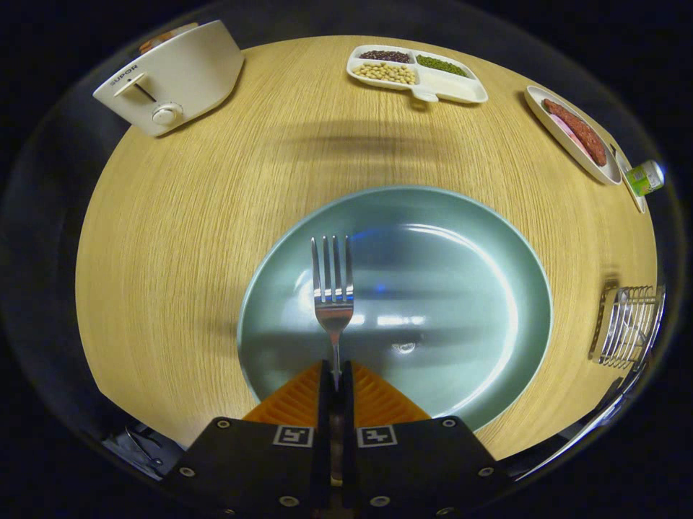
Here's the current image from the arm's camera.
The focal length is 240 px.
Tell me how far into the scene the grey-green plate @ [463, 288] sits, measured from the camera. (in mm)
Maybe 152 millimeters.
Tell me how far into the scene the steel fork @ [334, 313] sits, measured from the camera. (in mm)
Maybe 142 millimeters.
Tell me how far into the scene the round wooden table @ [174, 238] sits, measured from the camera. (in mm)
Maybe 181 millimeters.
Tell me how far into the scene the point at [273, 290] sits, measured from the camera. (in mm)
Maybe 145 millimeters.
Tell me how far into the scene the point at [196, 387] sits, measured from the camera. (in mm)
Maybe 161 millimeters.
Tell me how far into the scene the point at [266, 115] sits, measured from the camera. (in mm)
Maybe 194 millimeters.
